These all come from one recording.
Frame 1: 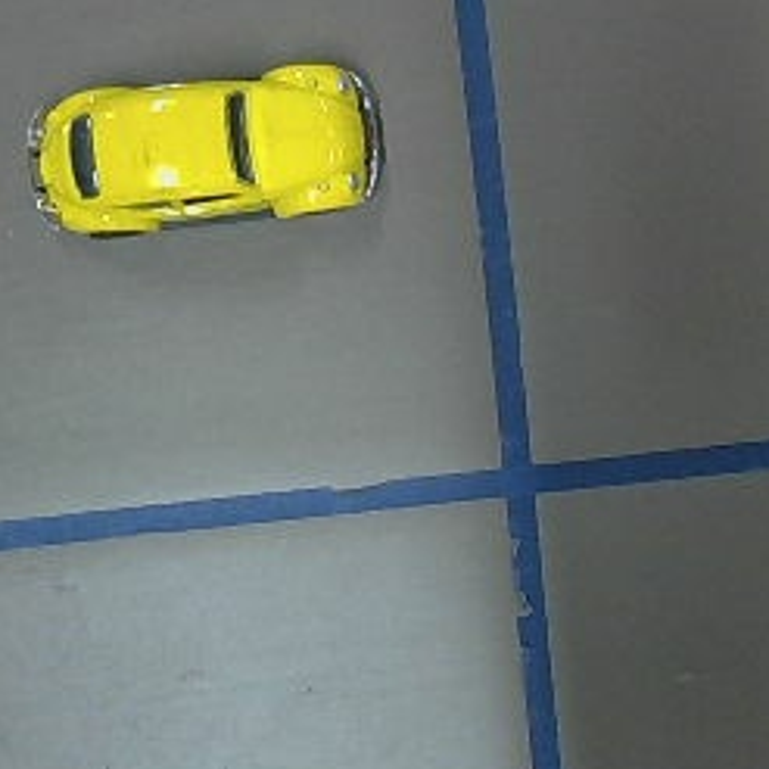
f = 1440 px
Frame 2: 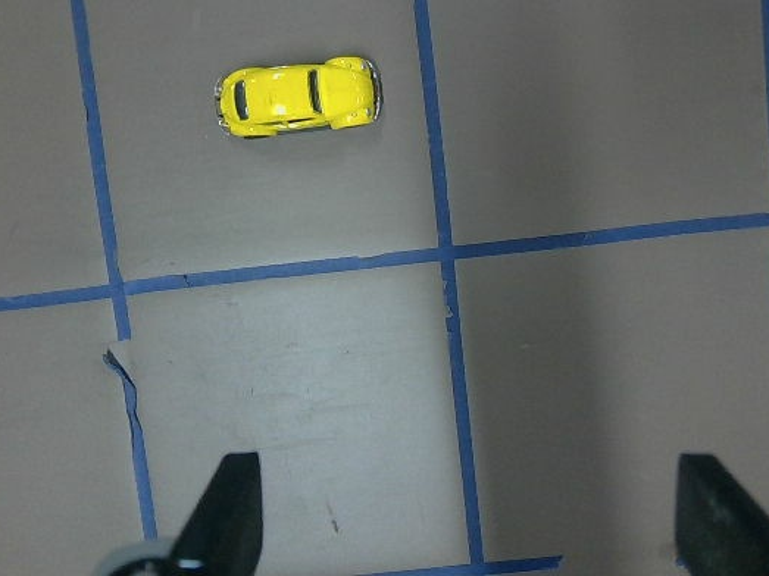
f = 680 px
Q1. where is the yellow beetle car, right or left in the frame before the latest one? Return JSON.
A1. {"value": "left"}

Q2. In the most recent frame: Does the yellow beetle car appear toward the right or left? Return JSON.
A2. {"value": "left"}

